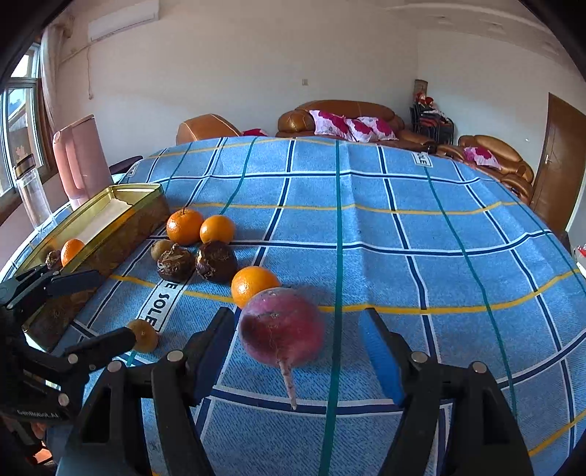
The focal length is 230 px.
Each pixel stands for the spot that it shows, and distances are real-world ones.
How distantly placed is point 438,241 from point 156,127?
103.50 inches

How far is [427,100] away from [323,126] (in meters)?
2.373

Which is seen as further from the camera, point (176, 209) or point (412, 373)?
point (176, 209)

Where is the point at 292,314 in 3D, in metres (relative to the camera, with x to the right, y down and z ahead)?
(-0.002, 0.032, 0.115)

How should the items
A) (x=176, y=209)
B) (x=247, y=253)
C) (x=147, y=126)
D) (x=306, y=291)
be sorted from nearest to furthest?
(x=306, y=291) < (x=247, y=253) < (x=176, y=209) < (x=147, y=126)

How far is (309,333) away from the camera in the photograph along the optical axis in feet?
0.371

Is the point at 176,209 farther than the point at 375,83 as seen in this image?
No

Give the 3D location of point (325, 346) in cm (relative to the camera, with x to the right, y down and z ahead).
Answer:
(2.1, 6.6, 14.6)

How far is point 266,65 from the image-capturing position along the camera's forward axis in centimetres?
191.4

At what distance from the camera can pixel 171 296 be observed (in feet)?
0.597

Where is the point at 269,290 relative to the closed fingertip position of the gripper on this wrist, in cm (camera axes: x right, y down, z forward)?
(-1.6, -1.4, 0.2)

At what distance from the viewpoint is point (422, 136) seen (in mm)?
2630

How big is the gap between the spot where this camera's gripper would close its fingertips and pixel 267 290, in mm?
22

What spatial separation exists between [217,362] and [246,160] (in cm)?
35.2

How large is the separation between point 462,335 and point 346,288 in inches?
4.44

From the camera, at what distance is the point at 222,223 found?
223 mm

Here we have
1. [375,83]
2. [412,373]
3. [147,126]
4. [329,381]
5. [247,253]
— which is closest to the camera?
[412,373]

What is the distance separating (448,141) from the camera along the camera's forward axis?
9.182ft

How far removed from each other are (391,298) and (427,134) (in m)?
3.860

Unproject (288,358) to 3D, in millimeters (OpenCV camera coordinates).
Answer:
(-3, 55, 107)

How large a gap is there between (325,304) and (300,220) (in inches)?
4.90

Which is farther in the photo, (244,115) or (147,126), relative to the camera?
(244,115)

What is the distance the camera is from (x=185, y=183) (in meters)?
0.357

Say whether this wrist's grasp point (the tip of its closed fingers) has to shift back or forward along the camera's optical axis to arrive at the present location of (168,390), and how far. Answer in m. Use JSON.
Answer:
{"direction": "back", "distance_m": 0.075}

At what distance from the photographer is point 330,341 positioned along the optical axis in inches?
5.87

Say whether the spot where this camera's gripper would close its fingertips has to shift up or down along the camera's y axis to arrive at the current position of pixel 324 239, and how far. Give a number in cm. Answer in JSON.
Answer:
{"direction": "up", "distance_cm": 5.0}

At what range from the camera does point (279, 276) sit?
20.1cm
